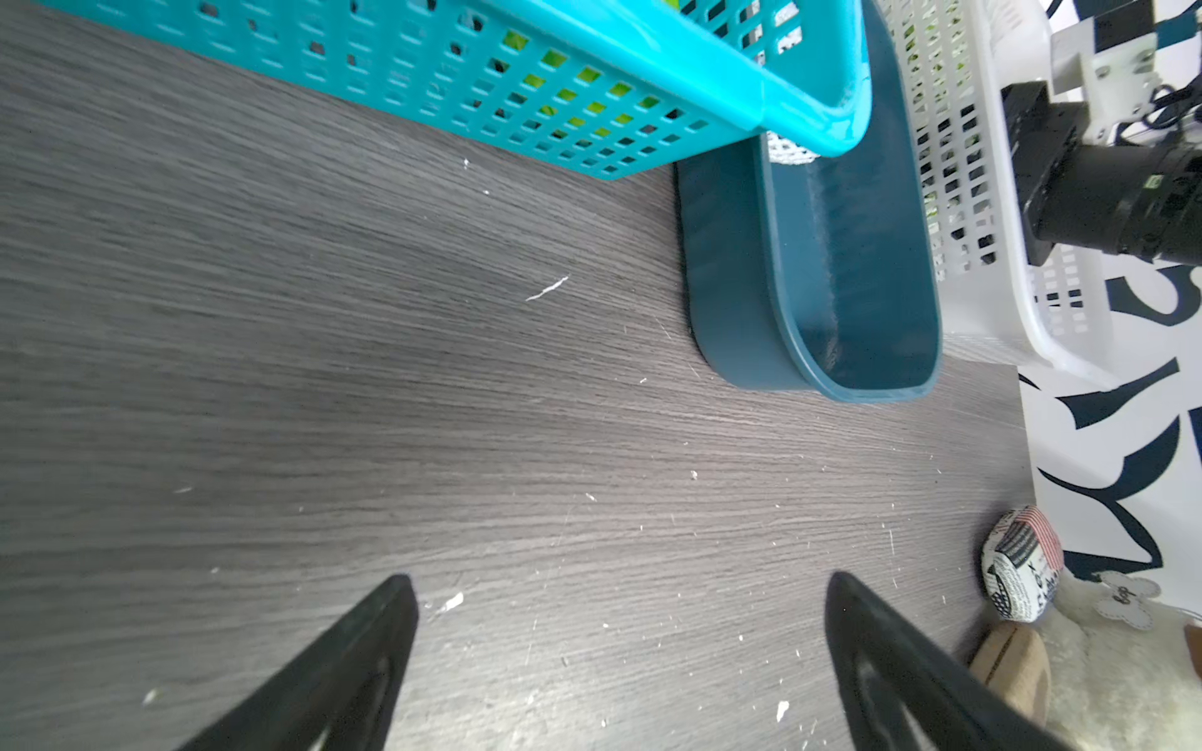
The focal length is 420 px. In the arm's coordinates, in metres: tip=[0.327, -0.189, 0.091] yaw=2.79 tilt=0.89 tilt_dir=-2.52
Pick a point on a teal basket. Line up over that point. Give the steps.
Teal basket: at (607, 87)
Where the gripper would land: (496, 547)
Offset right in the image ≈ -0.002 m
Offset up in the image ≈ 0.128 m
Image right, in the arm's axes = (cos(yaw), sin(yaw)) = (cos(2.79), sin(2.79)) = (-0.939, 0.344)
Image up, in the arm's axes = (-sin(yaw), cos(yaw)) = (-0.344, -0.939)
Move = offset right × image right + offset up × image up = -0.002 × (-0.939, 0.344) + 0.128 × (-0.344, -0.939) = (-0.042, -0.121) m
Target = tip + move = (0.327, -0.189) + (-0.042, -0.121) = (0.285, -0.310) m
Length of the move = √((-0.042)² + (-0.121)²) = 0.128 m
Already lined up (within 0.02 m)? 0.128 ≥ 0.02, so no
